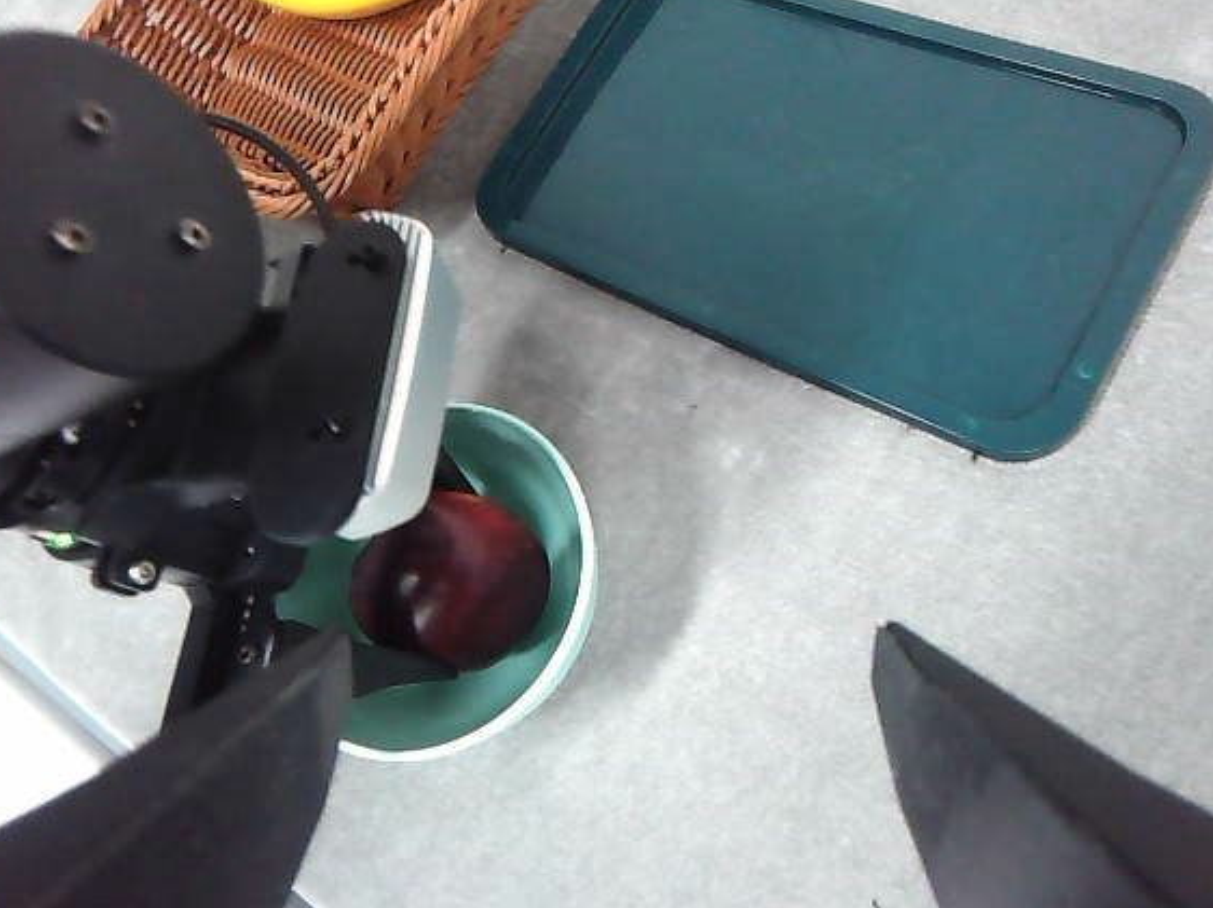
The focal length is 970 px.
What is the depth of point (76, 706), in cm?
40.3
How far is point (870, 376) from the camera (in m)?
0.36
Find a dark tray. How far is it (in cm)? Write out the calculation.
Location: (853, 193)
Edges: (566, 50), (1148, 298)
Span in pixels = sqrt((1148 - 566)^2 + (298 - 50)^2) = 633 px
Actual span ≈ 26.8 cm
Distance from the camera = focal length * actual span / span in pixels = 970 * 26.8 / 633 = 41.1 cm
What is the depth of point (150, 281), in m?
0.16
